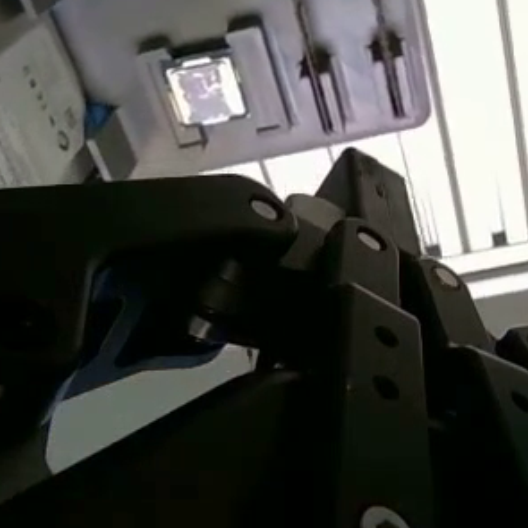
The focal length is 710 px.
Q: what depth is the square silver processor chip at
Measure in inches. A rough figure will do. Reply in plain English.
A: The depth of the square silver processor chip is 14 inches.
